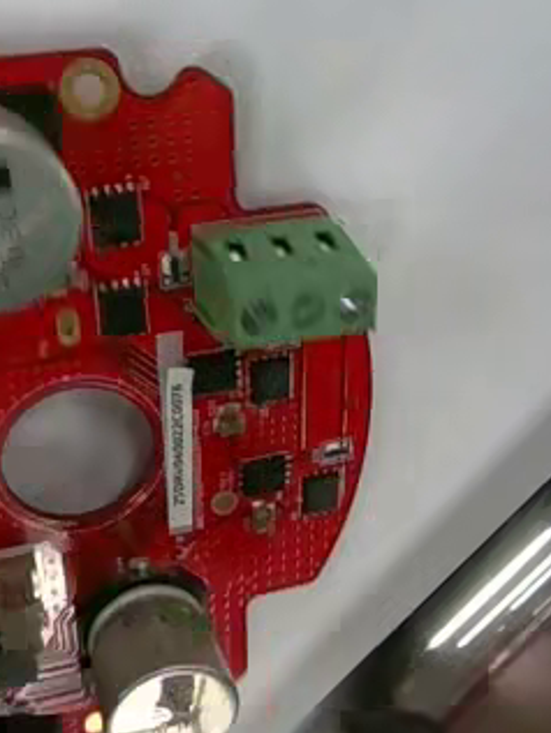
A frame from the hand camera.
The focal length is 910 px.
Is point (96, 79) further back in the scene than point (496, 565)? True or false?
false
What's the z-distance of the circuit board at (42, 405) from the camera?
Estimated at 10.3 centimeters.
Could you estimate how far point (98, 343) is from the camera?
About 10.1 centimeters from the camera.
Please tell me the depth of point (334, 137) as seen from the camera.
Its depth is about 10.3 centimeters.
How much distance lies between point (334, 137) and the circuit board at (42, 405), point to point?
Estimated: 4.5 centimeters.
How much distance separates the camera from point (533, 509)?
Depth: 13.0 centimeters.
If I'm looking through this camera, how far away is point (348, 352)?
The depth is 11.2 centimeters.
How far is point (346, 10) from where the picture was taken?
Estimated at 9.7 centimeters.
